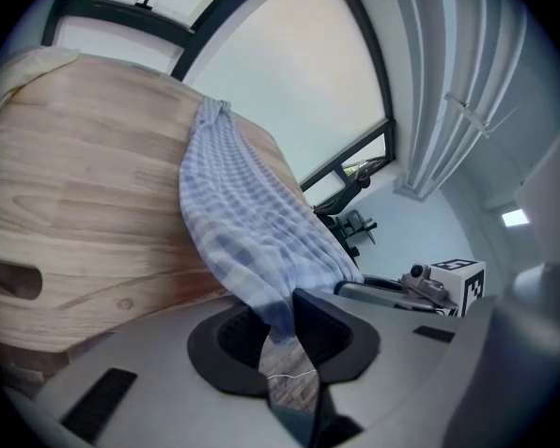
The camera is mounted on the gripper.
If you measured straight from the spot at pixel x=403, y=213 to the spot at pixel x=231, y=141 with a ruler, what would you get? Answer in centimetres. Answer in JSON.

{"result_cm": 339.7}

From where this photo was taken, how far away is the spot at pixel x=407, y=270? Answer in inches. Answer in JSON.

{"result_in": 88.5}

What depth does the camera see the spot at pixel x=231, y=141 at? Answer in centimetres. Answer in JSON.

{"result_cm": 32.9}

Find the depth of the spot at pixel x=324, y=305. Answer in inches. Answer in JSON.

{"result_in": 3.1}

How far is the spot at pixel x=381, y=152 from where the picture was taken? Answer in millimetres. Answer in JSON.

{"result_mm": 1890}

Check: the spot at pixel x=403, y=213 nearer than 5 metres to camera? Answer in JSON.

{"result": true}

